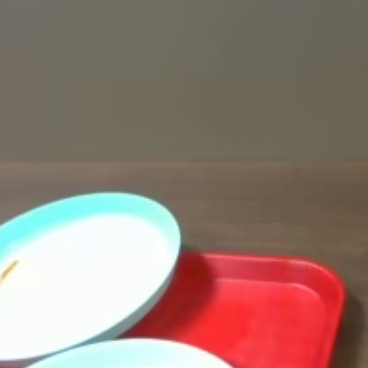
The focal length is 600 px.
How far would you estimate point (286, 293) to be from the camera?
0.42 metres

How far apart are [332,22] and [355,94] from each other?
0.07 metres

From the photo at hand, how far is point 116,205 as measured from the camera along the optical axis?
521mm

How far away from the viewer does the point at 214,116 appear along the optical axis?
2.102ft

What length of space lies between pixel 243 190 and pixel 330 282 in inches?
7.71

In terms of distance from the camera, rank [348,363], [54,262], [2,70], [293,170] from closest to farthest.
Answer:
[348,363], [54,262], [293,170], [2,70]

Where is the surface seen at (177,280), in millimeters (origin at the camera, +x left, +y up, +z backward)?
(3, -73, -458)

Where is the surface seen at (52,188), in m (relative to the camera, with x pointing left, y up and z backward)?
(0.140, -0.005, -0.678)

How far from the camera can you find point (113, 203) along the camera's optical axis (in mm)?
523

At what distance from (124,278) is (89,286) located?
0.088 ft

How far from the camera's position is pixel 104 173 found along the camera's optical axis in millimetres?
690

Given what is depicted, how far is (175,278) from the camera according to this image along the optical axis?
461 millimetres

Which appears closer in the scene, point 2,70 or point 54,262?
point 54,262

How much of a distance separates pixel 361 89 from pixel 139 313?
12.41 inches

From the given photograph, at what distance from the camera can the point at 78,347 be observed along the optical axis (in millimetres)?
380

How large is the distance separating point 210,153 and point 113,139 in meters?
0.12

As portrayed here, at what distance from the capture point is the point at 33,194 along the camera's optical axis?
0.67 metres

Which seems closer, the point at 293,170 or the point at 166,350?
the point at 166,350

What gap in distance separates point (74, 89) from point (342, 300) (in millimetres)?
429

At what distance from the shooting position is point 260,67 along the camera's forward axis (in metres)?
0.59

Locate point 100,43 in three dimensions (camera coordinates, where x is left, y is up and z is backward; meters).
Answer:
(0.086, 0.151, -0.653)

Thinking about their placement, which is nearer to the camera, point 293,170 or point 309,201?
point 309,201

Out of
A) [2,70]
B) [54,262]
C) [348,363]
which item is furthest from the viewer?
[2,70]
